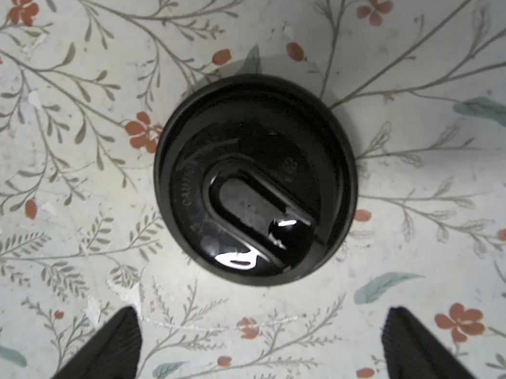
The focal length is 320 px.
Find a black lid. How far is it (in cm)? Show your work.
Pixel: (257, 185)
Edge pixels: (163, 216), (349, 145)
Size in the image = sqrt((349 - 163)^2 + (216 - 145)^2) = 199 px
Actual size: about 8.4 cm
Distance = focal length * actual size / size in the image = 320 * 8.4 / 199 = 13.5 cm
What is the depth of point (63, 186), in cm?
16.7
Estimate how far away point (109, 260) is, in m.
0.172
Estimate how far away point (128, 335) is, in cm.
9.0
